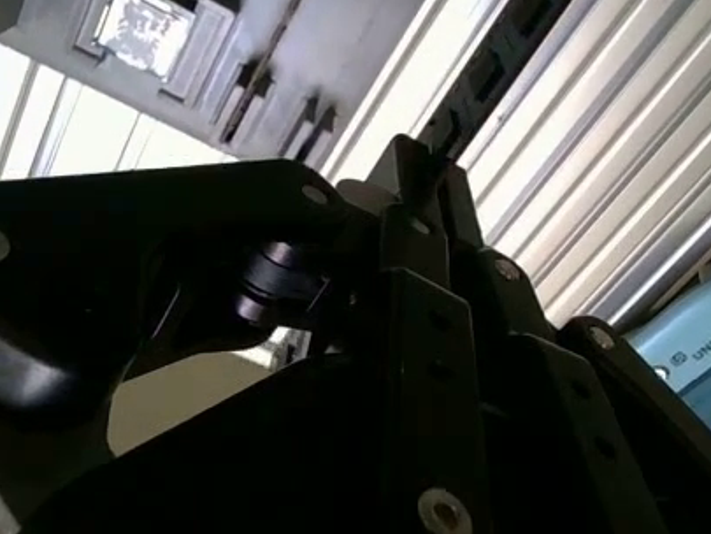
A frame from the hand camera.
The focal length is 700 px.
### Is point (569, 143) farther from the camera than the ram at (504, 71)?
Yes.

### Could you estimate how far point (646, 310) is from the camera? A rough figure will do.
~42 centimeters.

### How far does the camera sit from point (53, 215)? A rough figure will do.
~8 centimeters.

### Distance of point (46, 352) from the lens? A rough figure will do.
~7 centimeters.

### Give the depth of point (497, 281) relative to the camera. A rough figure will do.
~12 centimeters.

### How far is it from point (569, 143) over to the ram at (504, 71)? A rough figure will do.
~24 centimeters.

